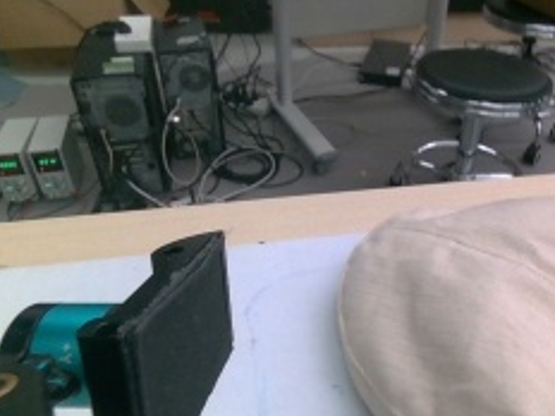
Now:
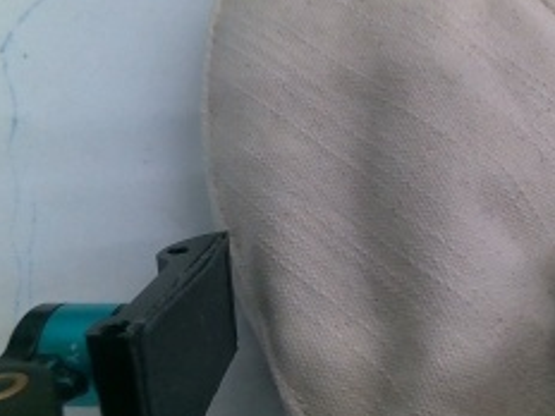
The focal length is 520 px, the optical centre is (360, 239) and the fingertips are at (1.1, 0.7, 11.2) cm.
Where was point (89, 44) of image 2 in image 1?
[280, 306]
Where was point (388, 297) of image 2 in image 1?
[441, 397]
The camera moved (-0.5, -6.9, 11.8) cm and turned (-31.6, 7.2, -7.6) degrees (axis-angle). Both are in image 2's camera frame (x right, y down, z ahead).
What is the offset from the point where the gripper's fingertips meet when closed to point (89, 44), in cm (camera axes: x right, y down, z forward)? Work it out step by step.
Match in image 1: (280, 306)
Lens distortion: small
Corrected for the turn = (280, 306) rotated by (31.6, -7.2, 7.6) degrees = (210, -16)
Disparity in x = 210 - 89 = 121 px
Pixels from centre = 210 - 360 = -150 px
Depth = (focal length × move right - pixels from centre × move ahead) / disparity = (520 × (-0.5) - (-150) × 11.8) / 121 = (-260 - (-1770)) / 121 = 1510 / 121 = 12.5 cm
Right of the camera = (x - centre x) × depth / focal length = (89 - 360) × 12.5 / 520 = -6.5 cm
Down from the camera = (y - centre y) × depth / focal length = (44 - 239) × 12.5 / 520 = -4.7 cm
Offset = (right, down, depth) - fingertips = (-6.5, -4.7, 12.5) - (1.1, 0.7, 11.2) = (-7.6, -5.4, 1.3) cm
Is that point where the fingertips would close? no
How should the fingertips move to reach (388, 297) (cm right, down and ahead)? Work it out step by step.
Match in image 1: (441, 397)
Lens distortion: small
Corrected for the turn = (441, 397) rotated by (31.6, -7.2, 7.6) degrees = (371, 108)
Disparity in y = 108 - 297 = -189 px
Pixels from centre = 108 - 239 = -131 px
Depth = (focal length × move down - pixels from centre × move ahead) / disparity = (520 × (-6.9) - (-131) × 11.8) / (-189) = (-3588 - (-1545.8)) / (-189) = -2042.2 / (-189) = 10.8 cm
Right of the camera = (x - centre x) × depth / focal length = (388 - 360) × 10.8 / 520 = 0.6 cm
Down from the camera = (y - centre y) × depth / focal length = (297 - 239) × 10.8 / 520 = 1.2 cm
Offset = (right, down, depth) - fingertips = (0.6, 1.2, 10.8) - (1.1, 0.7, 11.2) = (-0.5, 0.5, -0.4) cm
Is that point where the fingertips would close? yes
